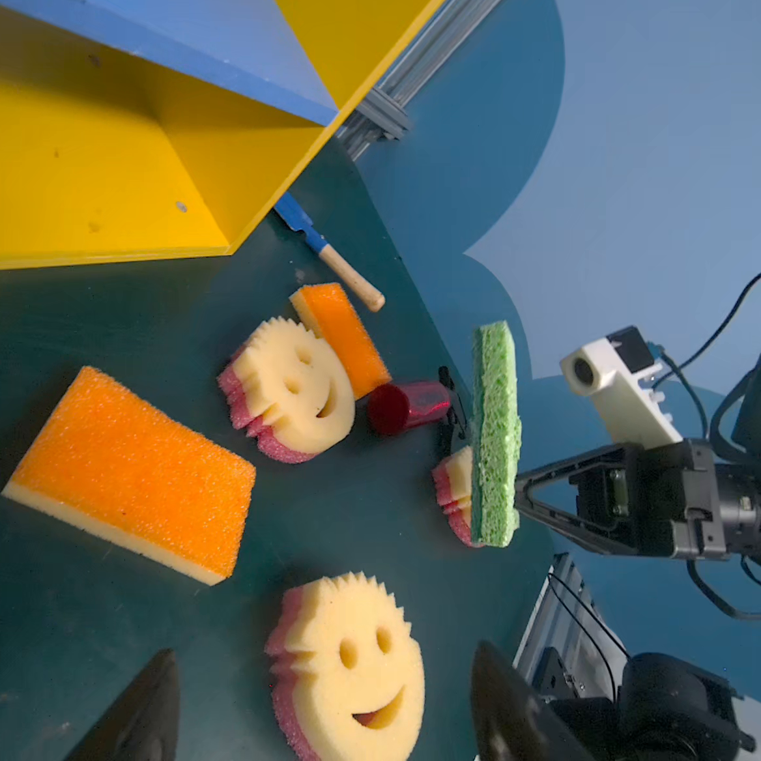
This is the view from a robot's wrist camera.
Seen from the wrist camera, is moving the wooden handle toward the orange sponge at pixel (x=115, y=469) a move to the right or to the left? Left.
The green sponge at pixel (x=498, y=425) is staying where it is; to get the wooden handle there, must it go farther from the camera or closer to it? Closer.
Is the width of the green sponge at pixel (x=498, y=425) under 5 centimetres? Yep.
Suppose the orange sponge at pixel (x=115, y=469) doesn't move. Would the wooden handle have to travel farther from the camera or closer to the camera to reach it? Closer.
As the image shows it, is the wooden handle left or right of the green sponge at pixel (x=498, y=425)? Left.
